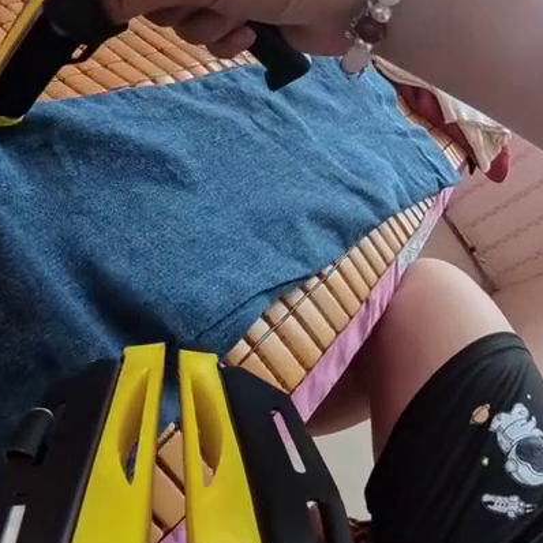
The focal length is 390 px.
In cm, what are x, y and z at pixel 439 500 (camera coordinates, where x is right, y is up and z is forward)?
(13.5, -15.8, 24.3)

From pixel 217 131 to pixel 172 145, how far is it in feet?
0.168

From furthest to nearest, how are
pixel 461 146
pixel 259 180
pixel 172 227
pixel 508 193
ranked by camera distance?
1. pixel 508 193
2. pixel 461 146
3. pixel 259 180
4. pixel 172 227

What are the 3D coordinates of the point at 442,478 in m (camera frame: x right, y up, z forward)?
(0.138, -0.146, 0.254)

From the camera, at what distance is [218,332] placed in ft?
0.722

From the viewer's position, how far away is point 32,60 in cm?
16.7

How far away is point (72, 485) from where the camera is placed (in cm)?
6.1

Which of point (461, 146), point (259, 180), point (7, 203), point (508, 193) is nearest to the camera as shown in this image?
point (7, 203)

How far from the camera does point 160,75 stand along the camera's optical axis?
0.330 metres

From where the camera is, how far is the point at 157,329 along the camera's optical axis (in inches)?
7.76

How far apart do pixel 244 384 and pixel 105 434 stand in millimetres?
41

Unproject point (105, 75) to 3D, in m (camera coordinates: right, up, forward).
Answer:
(-0.133, 0.178, 0.299)

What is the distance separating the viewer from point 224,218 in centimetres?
26.5

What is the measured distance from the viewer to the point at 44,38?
0.517 ft

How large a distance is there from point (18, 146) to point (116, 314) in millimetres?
136

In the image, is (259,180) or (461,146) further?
(461,146)

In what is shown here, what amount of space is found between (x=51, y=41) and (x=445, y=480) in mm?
375

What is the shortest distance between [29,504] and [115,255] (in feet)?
0.538

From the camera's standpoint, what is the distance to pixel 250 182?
0.991ft

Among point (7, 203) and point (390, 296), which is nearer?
point (7, 203)

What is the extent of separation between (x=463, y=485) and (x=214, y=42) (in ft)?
1.062

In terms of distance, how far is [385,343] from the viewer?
0.380 metres
